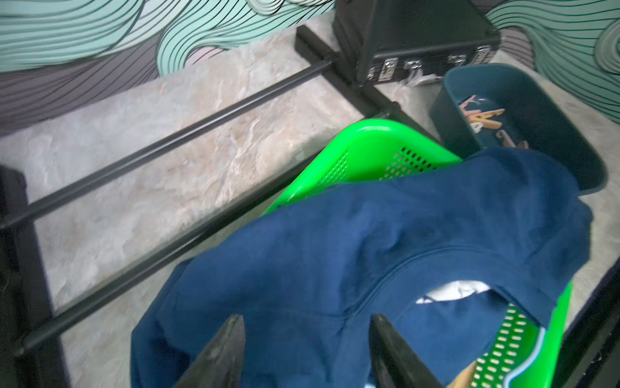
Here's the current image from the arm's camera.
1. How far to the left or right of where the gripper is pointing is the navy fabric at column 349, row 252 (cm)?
3.6cm right.
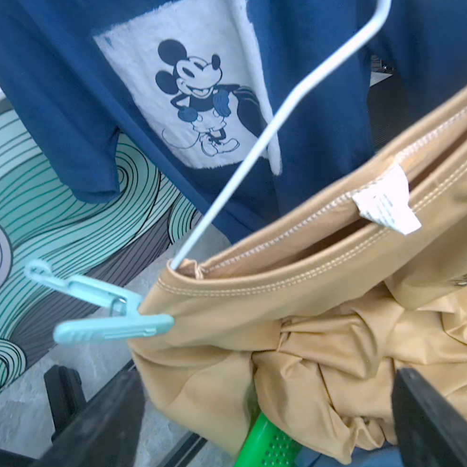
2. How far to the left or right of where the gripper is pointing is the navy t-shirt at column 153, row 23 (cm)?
10.4cm left.
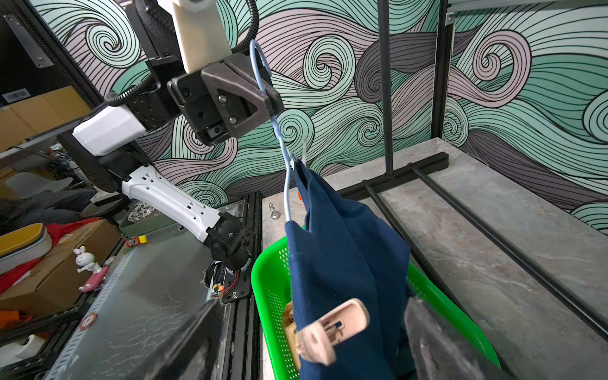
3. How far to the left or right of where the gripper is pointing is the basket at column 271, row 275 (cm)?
8.6cm left.
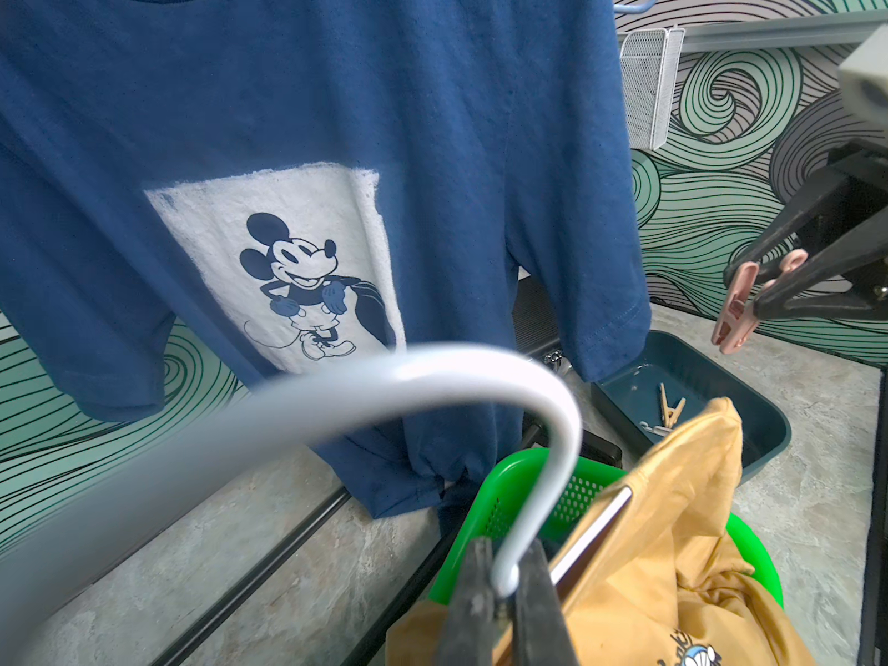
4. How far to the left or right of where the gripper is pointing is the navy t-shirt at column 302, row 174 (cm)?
13.1cm left.
